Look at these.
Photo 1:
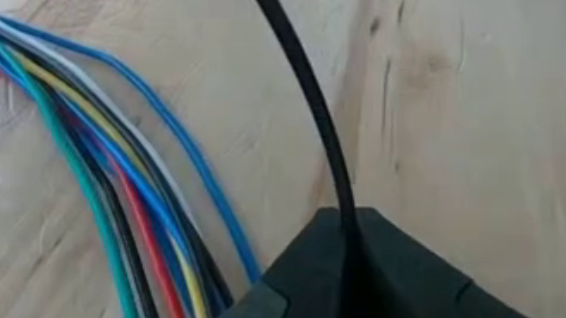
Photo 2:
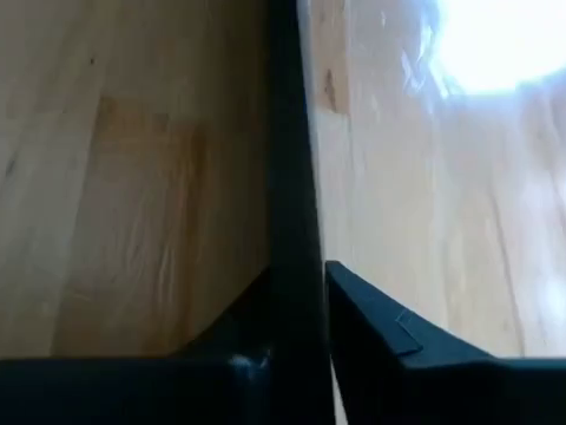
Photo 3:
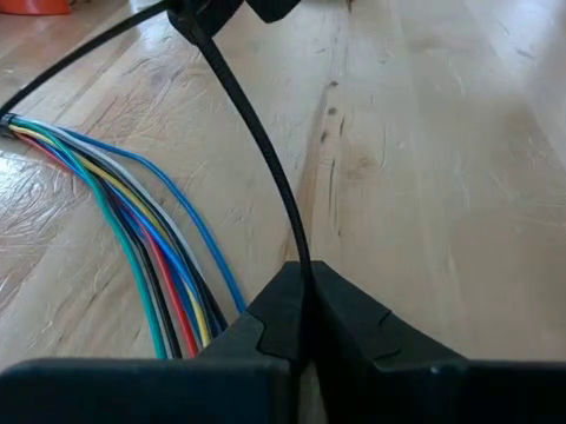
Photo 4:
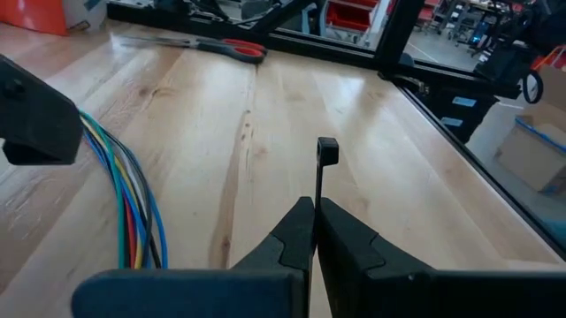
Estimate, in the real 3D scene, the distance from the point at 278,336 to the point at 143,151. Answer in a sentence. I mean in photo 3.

In the real scene, the point at 278,336 and the point at 143,151 are separated by 6.5 inches, point to point.

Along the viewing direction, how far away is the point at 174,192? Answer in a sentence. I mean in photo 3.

The point at 174,192 is at a depth of 7.0 inches.

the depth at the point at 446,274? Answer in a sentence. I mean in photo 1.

The point at 446,274 is at a depth of 3.0 inches.

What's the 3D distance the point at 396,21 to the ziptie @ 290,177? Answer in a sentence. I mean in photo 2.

The estimated distance from the ziptie @ 290,177 to the point at 396,21 is 4.8 inches.

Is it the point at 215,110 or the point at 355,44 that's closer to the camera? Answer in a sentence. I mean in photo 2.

Checking the point at 215,110 against the point at 355,44, the one with less depth is the point at 215,110.

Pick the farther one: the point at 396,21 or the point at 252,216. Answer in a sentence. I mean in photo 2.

Of the pair the point at 396,21 and the point at 252,216, the one farther out is the point at 396,21.

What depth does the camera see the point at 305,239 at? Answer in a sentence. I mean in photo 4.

The camera is separated from the point at 305,239 by 2.8 inches.

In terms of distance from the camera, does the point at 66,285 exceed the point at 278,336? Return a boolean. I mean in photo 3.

true

